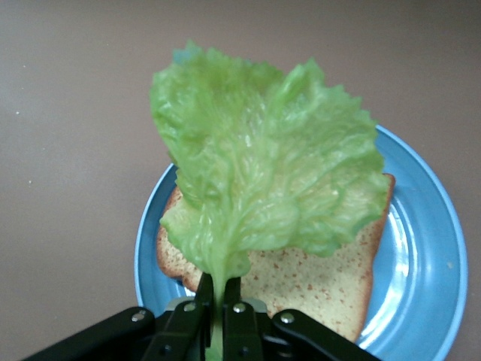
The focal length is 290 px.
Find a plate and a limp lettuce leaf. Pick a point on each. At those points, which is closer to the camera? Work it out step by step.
Plate: pixel (418, 298), depth ~ 16.1 cm
Limp lettuce leaf: pixel (274, 153), depth ~ 12.8 cm
Comparison: 12.8 < 16.1
Closer to the camera: limp lettuce leaf
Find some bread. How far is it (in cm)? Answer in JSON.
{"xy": [329, 289], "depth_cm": 16.7}
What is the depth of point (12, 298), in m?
0.237
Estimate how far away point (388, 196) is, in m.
0.183
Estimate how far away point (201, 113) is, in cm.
12.4
